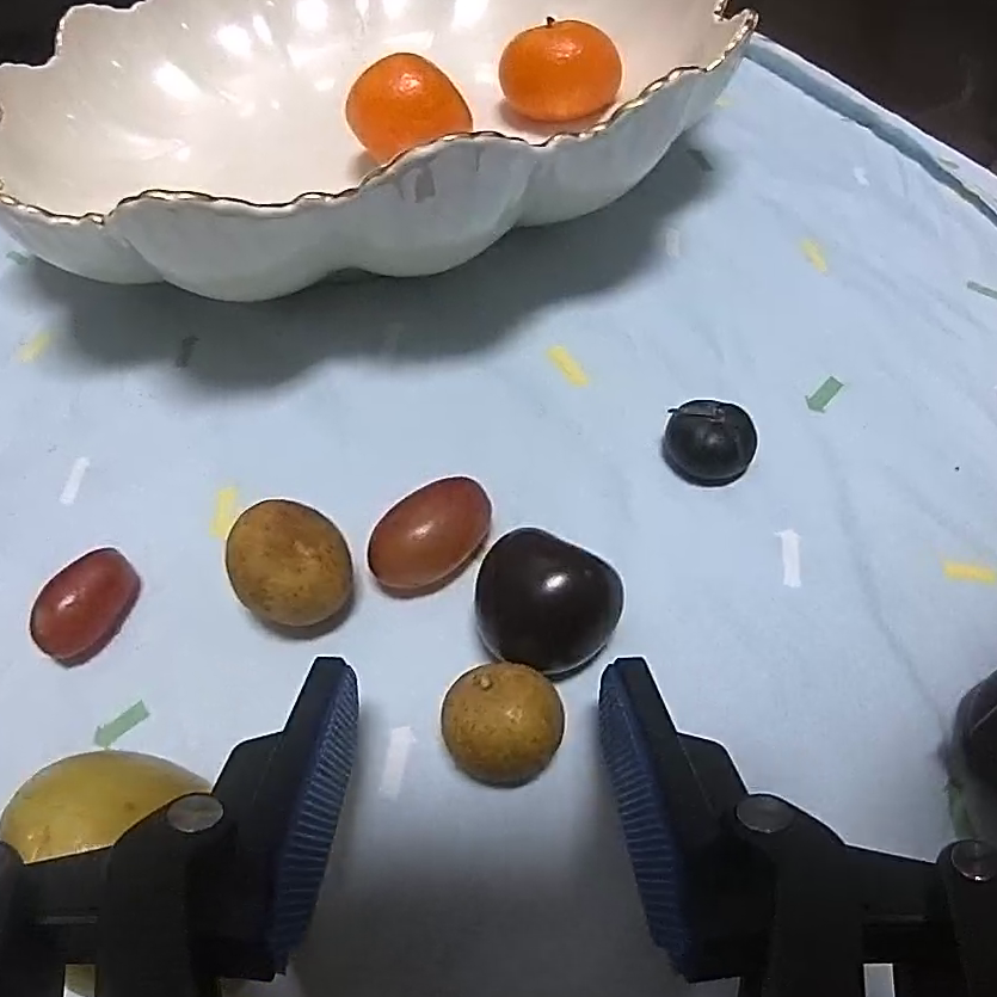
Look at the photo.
(1) Do you think the oval red-brown fruit at column 428, row 533 is too wide for the gripper fingers if they open to 9.3 mm?
Solution: yes
(2) Right or left: which way would the round speckled brown fruit at column 288, row 565 need to move to be horizontally centred in the frame?
Solution: right
(3) Look at the small round brown-yellow fruit at column 502, row 724: is the round speckled brown fruit at column 288, row 565 to its left or its right in the photo?
Solution: left
(4) quick one: in the image, would the larger smooth yellow fruit at column 85, row 807 go down or up to get to the round speckled brown fruit at column 288, row 565?
Solution: up
(5) Which way does the oval red-brown fruit at column 428, row 533 need to move relative to the camera to reach the larger smooth yellow fruit at column 85, row 807, farther or closer?
Solution: closer
(6) Hey, quick question: would the round speckled brown fruit at column 288, row 565 be too wide for the gripper if the fingers open to 12 mm?
Solution: yes
(7) If the larger smooth yellow fruit at column 85, row 807 stays put, which way does the round speckled brown fruit at column 288, row 565 go to reach it, right or left?
Solution: left
(8) When the larger smooth yellow fruit at column 85, row 807 is moved to the oval red-brown fruit at column 428, row 533, does it go right or left in the photo?
Solution: right
